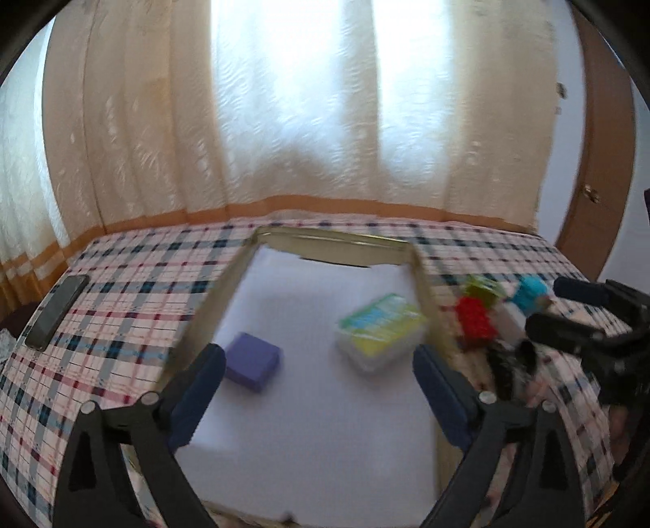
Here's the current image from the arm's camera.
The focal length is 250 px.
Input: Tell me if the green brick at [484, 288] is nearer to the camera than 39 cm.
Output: yep
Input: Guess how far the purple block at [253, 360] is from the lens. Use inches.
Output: about 7.0 in
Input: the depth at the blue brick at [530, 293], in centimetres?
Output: about 20.4 cm
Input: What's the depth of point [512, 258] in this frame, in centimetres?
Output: about 37.7 cm
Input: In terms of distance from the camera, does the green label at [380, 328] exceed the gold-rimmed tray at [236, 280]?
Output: nope
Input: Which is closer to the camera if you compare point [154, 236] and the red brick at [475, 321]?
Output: the red brick at [475, 321]
